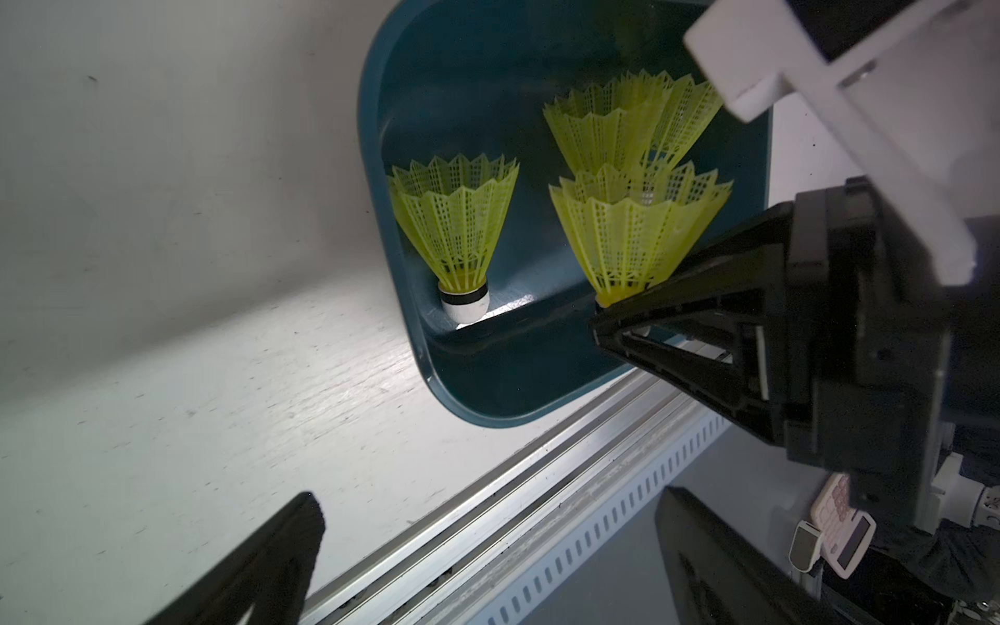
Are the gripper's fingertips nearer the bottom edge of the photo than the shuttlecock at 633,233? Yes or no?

yes

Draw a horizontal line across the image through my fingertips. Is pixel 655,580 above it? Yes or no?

no

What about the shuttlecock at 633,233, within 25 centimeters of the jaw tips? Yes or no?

yes

